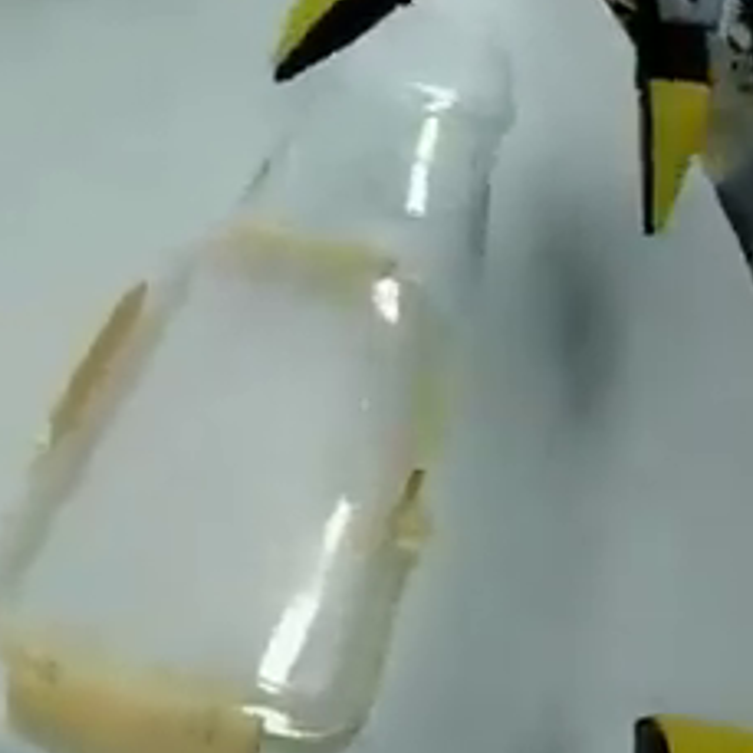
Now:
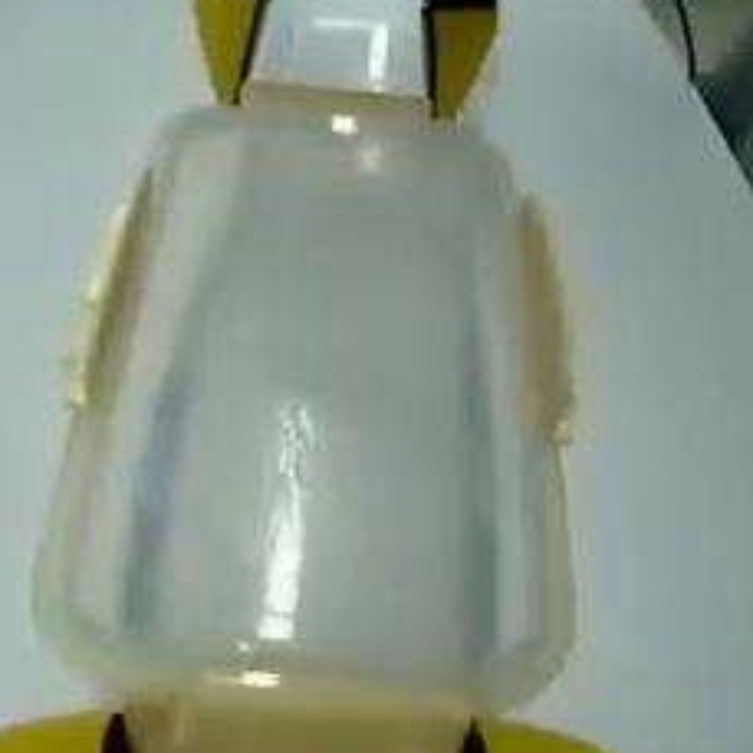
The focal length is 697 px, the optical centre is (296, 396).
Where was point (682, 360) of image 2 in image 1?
[657, 422]
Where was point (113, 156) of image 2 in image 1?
[136, 159]
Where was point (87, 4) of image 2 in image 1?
[146, 35]
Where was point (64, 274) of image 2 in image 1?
[64, 248]
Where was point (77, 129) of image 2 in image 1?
[109, 133]
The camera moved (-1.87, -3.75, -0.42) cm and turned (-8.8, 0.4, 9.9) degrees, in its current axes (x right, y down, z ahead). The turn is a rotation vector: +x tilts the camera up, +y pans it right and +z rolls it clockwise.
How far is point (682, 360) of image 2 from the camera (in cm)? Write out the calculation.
In image 1: (657, 422)
Lens distortion: too large to triangulate
Estimated depth ≈ 24.9 cm
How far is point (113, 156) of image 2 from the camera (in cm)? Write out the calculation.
In image 1: (136, 159)
Lens distortion: too large to triangulate
Estimated depth ≈ 32.0 cm
